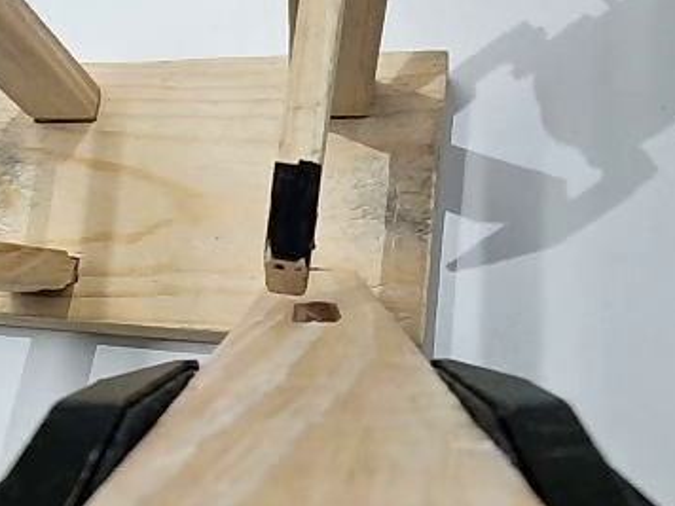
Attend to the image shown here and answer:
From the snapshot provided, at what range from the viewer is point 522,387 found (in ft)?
0.263

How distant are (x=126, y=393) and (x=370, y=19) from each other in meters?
0.172

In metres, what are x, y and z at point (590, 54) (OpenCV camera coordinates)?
(0.114, -0.088, 0.284)

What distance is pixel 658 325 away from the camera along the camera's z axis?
245mm

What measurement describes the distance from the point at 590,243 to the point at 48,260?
233 millimetres

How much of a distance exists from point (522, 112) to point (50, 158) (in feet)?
0.723

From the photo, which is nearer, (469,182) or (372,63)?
(372,63)

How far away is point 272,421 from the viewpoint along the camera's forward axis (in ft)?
0.228

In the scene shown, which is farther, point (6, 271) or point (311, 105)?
point (6, 271)

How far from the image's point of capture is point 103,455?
6.3 centimetres

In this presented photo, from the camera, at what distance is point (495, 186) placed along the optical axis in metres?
0.274

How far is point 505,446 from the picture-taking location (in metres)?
0.067

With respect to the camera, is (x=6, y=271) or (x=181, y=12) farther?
(x=181, y=12)

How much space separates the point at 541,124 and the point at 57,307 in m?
0.234

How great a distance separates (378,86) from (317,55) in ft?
0.452

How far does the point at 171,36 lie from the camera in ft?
1.078

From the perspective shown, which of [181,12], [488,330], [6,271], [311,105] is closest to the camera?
[311,105]

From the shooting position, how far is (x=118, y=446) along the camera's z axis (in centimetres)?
6.5

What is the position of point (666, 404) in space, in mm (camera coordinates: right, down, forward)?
(134, 62, 236)

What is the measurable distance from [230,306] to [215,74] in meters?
0.110

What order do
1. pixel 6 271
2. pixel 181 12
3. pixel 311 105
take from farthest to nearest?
pixel 181 12
pixel 6 271
pixel 311 105

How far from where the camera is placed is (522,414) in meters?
0.071

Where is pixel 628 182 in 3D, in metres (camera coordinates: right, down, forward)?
(0.125, -0.029, 0.264)
